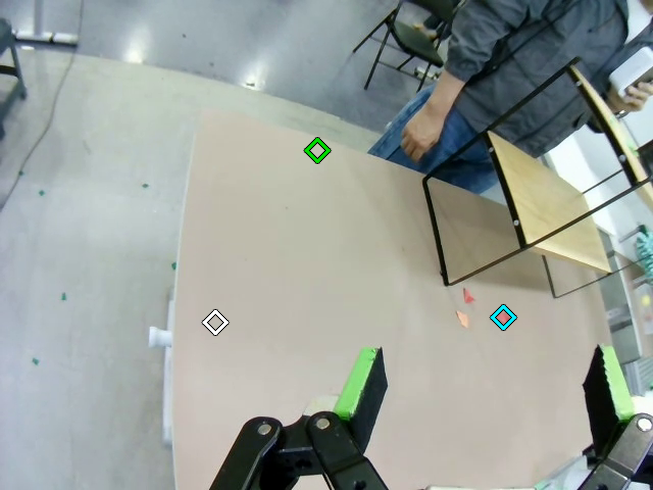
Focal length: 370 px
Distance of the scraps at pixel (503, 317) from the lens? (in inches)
~28 inches

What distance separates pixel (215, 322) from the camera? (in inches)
~17 inches

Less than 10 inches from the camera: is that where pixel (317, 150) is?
no

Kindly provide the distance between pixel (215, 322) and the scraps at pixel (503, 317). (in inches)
~23 inches

